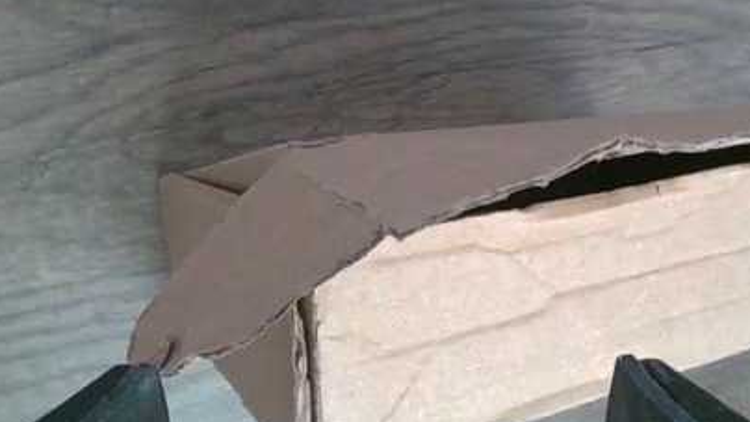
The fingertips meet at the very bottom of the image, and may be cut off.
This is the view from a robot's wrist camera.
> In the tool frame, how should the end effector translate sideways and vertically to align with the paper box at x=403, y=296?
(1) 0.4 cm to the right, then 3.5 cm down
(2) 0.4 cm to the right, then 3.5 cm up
(1)
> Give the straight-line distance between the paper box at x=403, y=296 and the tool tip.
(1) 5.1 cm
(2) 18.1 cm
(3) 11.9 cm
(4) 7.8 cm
(4)
